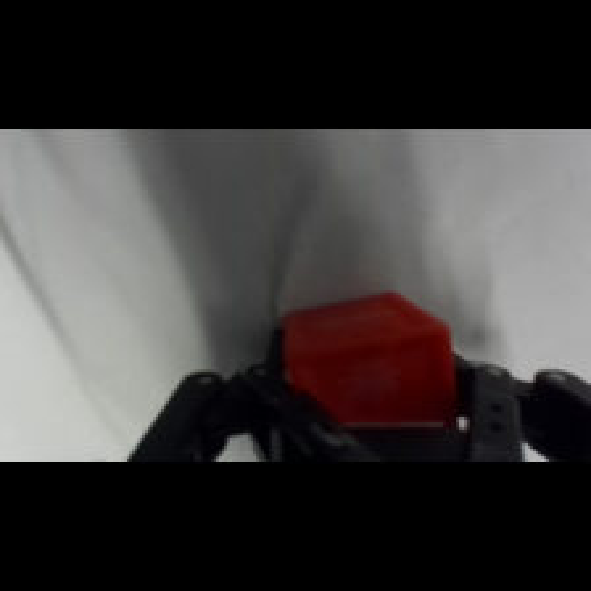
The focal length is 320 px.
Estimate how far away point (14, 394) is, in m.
0.156
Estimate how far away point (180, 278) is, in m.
0.146
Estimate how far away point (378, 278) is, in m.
0.146
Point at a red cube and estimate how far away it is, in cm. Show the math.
Pixel: (370, 354)
Edge pixels: (286, 358), (452, 358)
Apparent span = 452 - 286 = 166 px
Real span ≈ 5.5 cm
Depth = focal length × real span / apparent span = 320 × 5.5 / 166 = 10.6 cm
